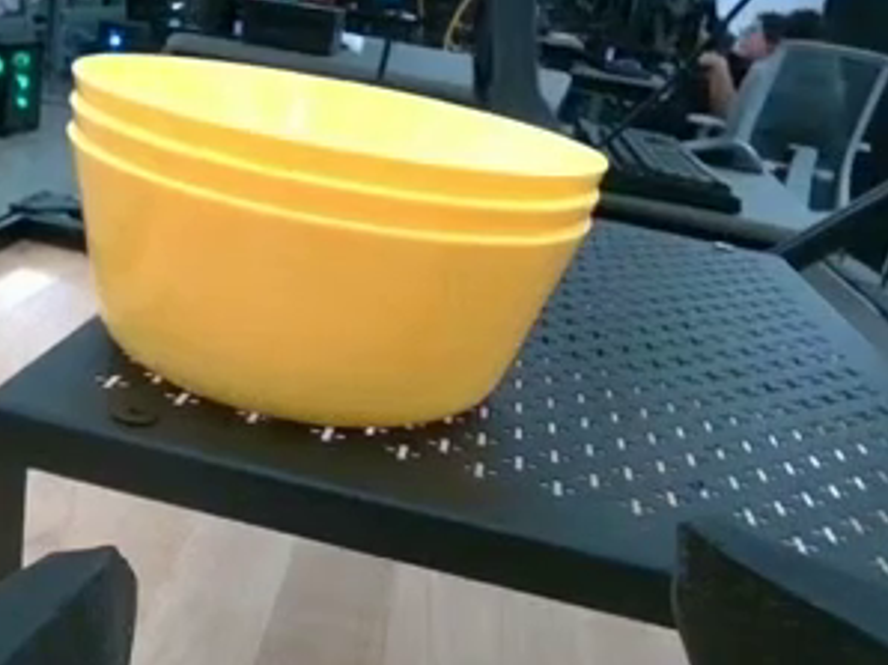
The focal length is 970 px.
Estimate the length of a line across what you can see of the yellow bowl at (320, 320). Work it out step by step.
Actual size ≈ 9.8 cm
Opposite edges: (91, 256), (525, 335)
Apparent size = sqrt((525 - 91)^2 + (335 - 256)^2) = 441 px
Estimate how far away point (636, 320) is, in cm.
31.9
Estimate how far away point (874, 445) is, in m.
0.24
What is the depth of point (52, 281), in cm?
72.5
